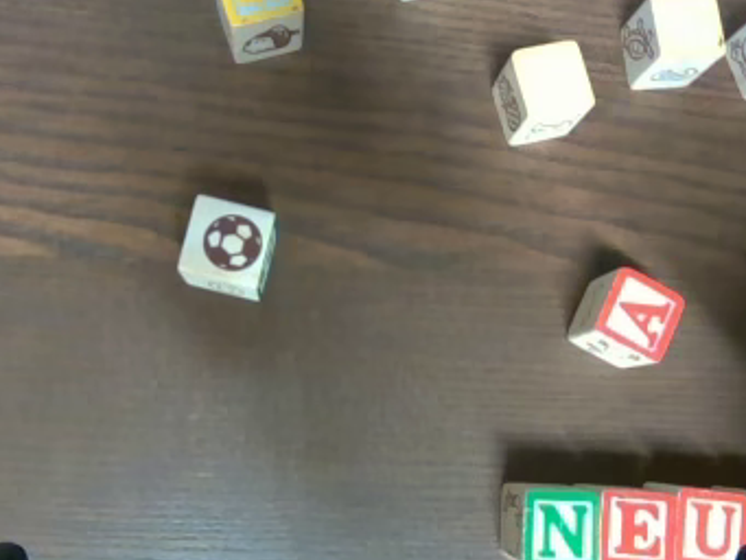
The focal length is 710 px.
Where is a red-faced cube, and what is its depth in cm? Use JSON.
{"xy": [626, 316], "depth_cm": 27.9}
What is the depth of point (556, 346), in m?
0.306
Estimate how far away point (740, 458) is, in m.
0.309
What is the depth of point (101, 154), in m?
0.293
